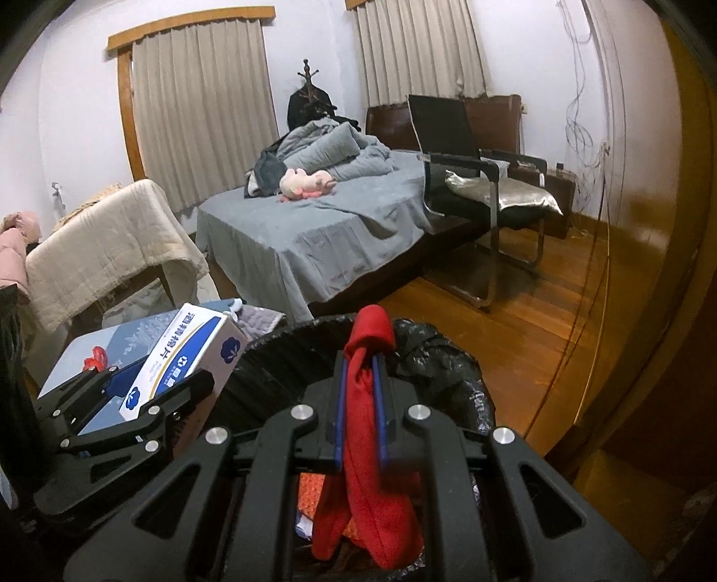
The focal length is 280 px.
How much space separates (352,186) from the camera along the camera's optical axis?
128.4cm

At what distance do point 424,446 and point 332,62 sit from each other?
3781mm

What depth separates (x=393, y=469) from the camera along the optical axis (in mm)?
66

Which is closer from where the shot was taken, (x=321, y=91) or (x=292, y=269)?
(x=292, y=269)

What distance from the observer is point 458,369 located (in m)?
0.249

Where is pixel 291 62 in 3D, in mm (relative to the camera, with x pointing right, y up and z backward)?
(-778, 2629, -2224)

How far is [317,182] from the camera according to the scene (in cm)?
118.6

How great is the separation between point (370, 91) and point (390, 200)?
224.9cm

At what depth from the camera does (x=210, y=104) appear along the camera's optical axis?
6.300ft

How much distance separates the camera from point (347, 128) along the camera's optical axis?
143.9cm

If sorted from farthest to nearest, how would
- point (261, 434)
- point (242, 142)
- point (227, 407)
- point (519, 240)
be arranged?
1. point (242, 142)
2. point (519, 240)
3. point (227, 407)
4. point (261, 434)

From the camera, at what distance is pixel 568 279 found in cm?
119.0

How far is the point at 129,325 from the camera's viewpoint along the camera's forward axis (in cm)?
45.6

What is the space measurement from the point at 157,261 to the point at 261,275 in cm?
47.6

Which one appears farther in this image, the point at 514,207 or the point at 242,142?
the point at 242,142

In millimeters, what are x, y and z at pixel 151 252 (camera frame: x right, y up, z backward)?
(-641, 126, -664)

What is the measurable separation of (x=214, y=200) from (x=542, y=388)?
2.384 m
